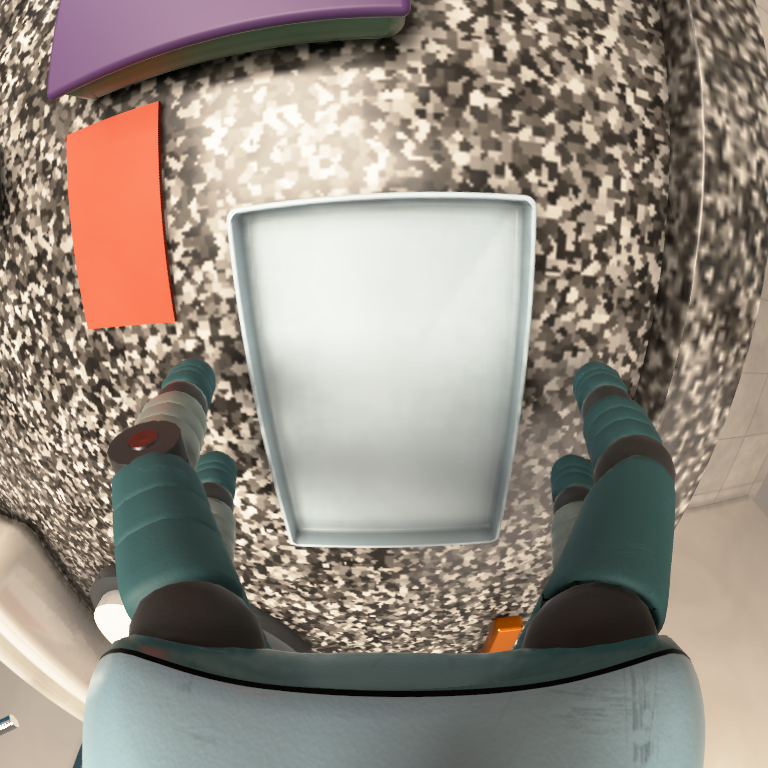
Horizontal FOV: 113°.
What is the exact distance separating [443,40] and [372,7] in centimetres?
3.4

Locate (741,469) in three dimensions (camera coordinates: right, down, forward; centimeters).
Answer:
(168.8, 40.4, 125.8)

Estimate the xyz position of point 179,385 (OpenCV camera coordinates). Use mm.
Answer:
(-57, 0, 98)

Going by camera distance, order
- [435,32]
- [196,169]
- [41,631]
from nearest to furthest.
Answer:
[435,32] → [196,169] → [41,631]

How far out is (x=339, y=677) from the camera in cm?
2.9

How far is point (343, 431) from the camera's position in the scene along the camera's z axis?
0.156 m

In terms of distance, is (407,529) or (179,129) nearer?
(179,129)

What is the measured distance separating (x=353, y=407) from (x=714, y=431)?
0.551 ft

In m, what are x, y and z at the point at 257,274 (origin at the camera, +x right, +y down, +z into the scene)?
(-0.045, -0.039, 0.129)

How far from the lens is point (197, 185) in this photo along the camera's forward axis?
0.118 m

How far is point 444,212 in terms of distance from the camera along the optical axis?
0.119 metres

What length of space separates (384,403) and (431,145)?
0.316 ft

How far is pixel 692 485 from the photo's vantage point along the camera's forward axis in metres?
0.149

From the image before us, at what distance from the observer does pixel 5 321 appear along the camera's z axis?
0.139 m

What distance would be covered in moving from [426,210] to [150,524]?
116mm

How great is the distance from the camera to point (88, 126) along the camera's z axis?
0.329 ft

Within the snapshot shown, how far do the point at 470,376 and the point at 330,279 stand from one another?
6.3 centimetres

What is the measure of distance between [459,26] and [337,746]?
6.66 inches

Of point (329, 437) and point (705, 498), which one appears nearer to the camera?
point (329, 437)

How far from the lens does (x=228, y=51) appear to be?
90 mm

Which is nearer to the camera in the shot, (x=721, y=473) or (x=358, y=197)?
(x=358, y=197)

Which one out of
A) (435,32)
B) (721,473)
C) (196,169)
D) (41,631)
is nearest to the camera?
(435,32)

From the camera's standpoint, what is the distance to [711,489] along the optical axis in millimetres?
1301
